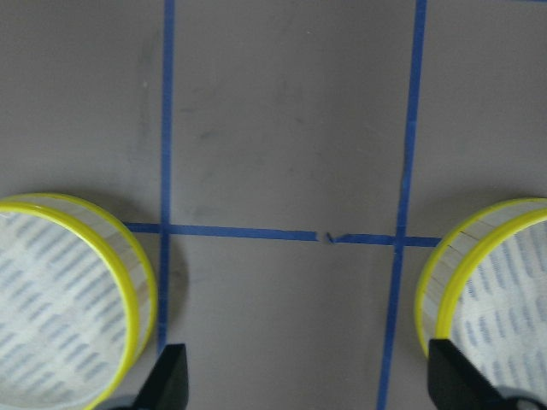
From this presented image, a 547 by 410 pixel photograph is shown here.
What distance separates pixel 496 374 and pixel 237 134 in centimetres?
36.8

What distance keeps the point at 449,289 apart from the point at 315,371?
16.6 centimetres

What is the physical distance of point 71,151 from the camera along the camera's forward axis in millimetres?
392

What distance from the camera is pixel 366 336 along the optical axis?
0.414 meters

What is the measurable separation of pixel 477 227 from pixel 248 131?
0.784ft

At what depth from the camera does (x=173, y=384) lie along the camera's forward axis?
0.125m

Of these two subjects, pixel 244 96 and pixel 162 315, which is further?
pixel 162 315

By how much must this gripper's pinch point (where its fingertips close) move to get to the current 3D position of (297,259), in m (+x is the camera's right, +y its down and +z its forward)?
(0.009, -0.002, 0.244)

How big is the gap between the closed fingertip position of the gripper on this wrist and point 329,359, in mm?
283

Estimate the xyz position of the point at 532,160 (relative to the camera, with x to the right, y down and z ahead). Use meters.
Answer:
(0.250, -0.041, 0.386)

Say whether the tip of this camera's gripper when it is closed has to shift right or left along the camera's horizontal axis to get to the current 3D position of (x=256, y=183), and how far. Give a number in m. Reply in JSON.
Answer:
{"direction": "left", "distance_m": 0.033}

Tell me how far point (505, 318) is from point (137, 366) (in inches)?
15.27

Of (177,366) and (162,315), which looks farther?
(162,315)

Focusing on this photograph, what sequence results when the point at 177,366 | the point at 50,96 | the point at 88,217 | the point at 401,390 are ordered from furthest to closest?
the point at 401,390 > the point at 50,96 > the point at 88,217 > the point at 177,366

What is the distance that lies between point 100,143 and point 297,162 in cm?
19.5

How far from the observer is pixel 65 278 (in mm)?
376

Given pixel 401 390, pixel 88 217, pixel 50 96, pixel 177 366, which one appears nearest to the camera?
pixel 177 366

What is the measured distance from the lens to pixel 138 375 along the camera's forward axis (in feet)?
1.385

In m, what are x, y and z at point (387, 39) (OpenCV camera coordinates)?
(0.103, -0.154, 0.372)

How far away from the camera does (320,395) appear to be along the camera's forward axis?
424 millimetres

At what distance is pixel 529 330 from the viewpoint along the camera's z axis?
1.346 feet

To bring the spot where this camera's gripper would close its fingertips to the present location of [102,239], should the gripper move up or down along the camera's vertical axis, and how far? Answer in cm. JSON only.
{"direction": "up", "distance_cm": 2.7}

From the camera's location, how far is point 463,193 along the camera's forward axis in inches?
15.48

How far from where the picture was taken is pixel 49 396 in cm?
38.2

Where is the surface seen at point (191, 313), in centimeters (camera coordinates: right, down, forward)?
(-9.2, 11.7, 41.3)

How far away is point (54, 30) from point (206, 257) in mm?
265
